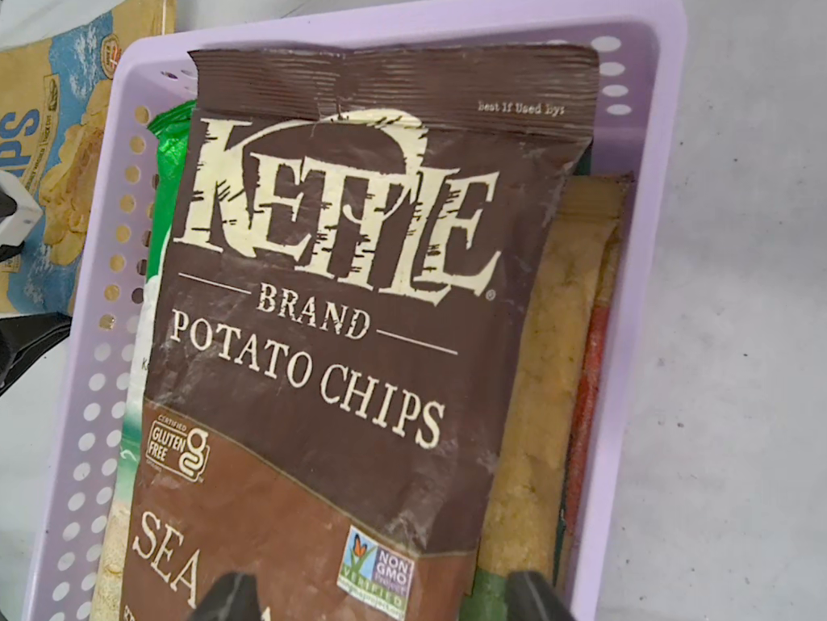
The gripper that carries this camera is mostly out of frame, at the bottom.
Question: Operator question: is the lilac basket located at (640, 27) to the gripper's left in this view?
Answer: no

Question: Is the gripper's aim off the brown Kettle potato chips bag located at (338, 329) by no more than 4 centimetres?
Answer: yes

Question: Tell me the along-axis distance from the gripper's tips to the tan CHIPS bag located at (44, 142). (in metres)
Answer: about 0.363 metres

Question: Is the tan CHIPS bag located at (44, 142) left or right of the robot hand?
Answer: left

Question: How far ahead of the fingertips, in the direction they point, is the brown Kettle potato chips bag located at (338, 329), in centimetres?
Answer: about 10.3 centimetres

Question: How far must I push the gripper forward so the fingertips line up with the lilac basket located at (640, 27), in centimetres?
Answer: about 11.5 centimetres

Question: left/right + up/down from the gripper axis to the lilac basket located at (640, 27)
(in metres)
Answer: right: 0.076 metres, then up: 0.082 metres

